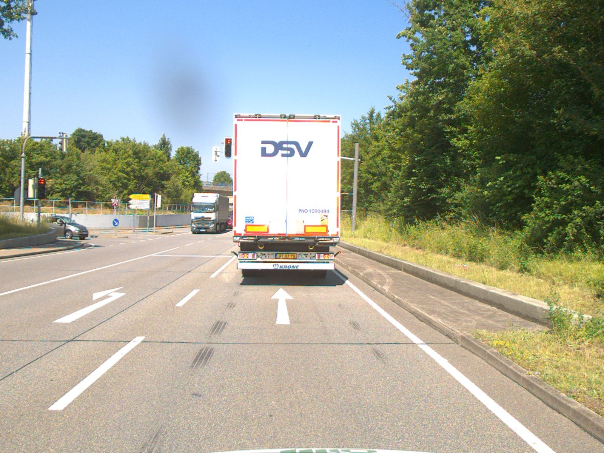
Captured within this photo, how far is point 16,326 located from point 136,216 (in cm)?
6450

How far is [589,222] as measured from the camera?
13.6 meters

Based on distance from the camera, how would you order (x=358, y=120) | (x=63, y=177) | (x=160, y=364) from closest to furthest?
(x=160, y=364)
(x=358, y=120)
(x=63, y=177)

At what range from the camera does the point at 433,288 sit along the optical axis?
13.6 m

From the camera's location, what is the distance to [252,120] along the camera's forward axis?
47.1ft

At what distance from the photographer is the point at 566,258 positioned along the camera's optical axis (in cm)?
1345

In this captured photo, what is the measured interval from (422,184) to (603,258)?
46.2 ft

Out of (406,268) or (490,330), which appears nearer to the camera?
(490,330)

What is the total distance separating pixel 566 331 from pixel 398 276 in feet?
30.5

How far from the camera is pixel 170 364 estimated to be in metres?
6.68

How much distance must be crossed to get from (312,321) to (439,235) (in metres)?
13.9

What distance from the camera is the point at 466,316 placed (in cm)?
959

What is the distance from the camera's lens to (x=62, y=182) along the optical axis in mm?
66730

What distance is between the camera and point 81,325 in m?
9.00

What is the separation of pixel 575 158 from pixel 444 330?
698 centimetres

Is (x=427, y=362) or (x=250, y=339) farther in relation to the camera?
(x=250, y=339)

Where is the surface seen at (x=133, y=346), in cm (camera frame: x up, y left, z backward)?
(-142, 210, -756)

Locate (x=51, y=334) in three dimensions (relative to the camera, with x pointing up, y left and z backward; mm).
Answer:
(-1398, 3396, -8233)

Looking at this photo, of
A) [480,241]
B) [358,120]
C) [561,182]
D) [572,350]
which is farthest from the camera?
[358,120]

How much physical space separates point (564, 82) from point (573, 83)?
22 centimetres

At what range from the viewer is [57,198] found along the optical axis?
65.2m

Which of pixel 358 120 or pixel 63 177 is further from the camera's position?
pixel 63 177

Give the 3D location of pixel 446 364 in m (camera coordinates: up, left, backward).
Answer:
(-1.45, -1.60, -6.77)
